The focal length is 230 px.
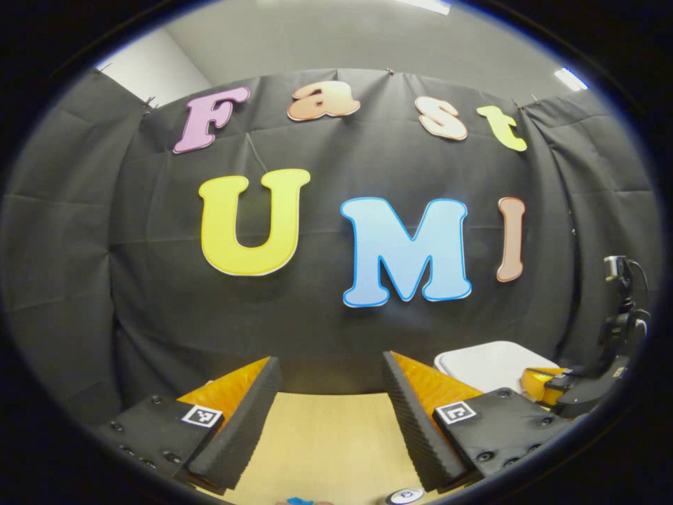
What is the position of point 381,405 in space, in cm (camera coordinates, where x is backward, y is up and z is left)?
(-53.3, -53.3, -14.6)

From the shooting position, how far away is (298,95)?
2.126 feet

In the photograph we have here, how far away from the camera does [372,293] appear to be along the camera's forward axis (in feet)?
1.932

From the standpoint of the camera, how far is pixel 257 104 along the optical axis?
64.9 cm

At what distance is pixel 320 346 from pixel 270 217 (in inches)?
17.65

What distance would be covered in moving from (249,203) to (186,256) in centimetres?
28.6

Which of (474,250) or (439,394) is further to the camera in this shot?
(474,250)

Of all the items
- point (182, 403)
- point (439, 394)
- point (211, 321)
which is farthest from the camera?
point (211, 321)

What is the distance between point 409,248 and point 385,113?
21.56 inches

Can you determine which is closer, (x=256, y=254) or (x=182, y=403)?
(x=182, y=403)

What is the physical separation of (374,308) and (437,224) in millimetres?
329

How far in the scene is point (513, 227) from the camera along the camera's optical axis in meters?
0.592

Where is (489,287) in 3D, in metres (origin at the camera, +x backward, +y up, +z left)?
(-0.579, -0.119, -0.483)

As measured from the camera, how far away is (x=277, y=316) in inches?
23.51

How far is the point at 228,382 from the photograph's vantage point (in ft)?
0.291

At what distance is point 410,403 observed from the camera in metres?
0.071

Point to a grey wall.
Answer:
[300,36]

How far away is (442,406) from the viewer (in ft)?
0.204
